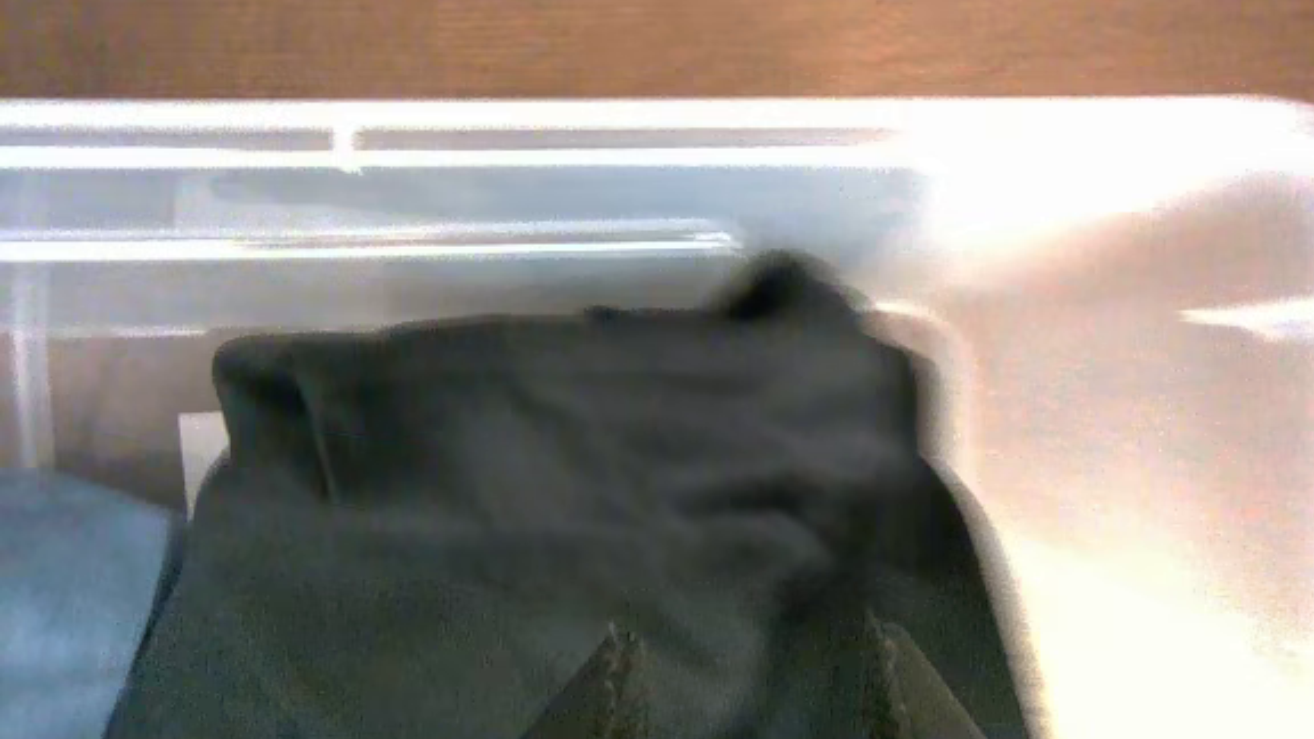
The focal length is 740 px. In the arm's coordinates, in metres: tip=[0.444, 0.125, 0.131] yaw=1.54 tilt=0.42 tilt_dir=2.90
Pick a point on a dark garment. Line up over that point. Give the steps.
Dark garment: at (505, 484)
Going straight down, the gripper lands at: (692, 546)
Error right in the picture: about -0.043 m
Error up in the picture: about 0.015 m
Picture right, in the arm's axes = (cos(yaw), sin(yaw)) = (cos(1.54), sin(1.54)) = (0.031, 1.000)
Picture up, in the arm's axes = (-sin(yaw), cos(yaw)) = (-1.000, 0.031)
Move = error right * picture right + error up * picture up = -0.043 * (0.031, 1.000) + 0.015 * (-1.000, 0.031) = (-0.016, -0.043) m
New position = tip + move = (0.444, 0.125) + (-0.016, -0.043) = (0.428, 0.082) m
Distance to move = sqrt((-0.016)^2 + (-0.043)^2) = 0.046 m
Lined up before the move (within 0.02 m)? 0.046 >= 0.02, so no
